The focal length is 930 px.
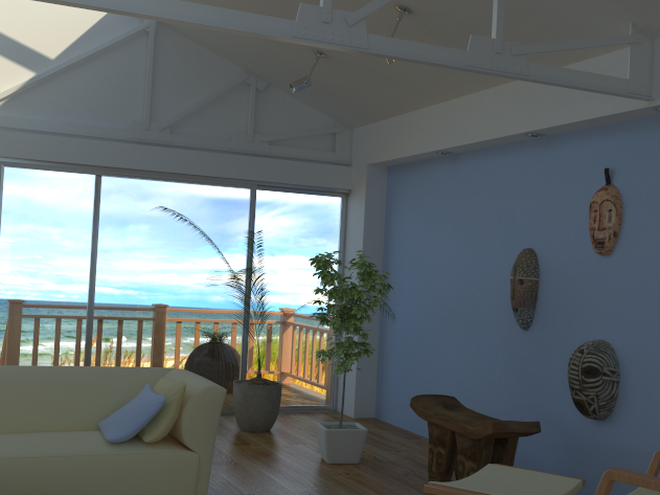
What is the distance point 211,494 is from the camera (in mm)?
5144

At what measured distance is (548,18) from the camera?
500 centimetres

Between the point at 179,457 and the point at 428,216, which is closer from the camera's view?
the point at 179,457

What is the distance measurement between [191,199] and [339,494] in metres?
3.40

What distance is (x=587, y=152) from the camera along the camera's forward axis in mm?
5522

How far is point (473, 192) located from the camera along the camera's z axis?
6751 mm

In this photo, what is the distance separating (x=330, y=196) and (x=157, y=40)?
6.50 ft

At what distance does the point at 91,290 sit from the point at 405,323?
8.34ft

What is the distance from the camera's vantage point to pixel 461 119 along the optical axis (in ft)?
21.6

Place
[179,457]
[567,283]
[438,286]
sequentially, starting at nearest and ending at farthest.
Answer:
[179,457] → [567,283] → [438,286]

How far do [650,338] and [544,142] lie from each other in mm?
1599

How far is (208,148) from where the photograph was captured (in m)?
7.91

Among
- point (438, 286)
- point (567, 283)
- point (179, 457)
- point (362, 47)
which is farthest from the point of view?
point (438, 286)

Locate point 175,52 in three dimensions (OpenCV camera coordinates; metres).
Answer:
(-1.29, -1.62, 7.86)

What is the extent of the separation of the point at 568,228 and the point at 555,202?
223mm

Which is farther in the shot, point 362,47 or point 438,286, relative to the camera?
point 438,286

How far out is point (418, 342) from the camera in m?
7.40

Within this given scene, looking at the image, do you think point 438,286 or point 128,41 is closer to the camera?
point 438,286

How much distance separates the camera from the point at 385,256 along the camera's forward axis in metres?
8.08

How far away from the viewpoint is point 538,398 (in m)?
5.84

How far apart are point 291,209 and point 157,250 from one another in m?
1.24

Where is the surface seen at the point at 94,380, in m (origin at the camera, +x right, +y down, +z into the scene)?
(-1.29, 0.73, 5.21)

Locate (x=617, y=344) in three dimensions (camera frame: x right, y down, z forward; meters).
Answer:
(1.63, 0.55, 5.16)
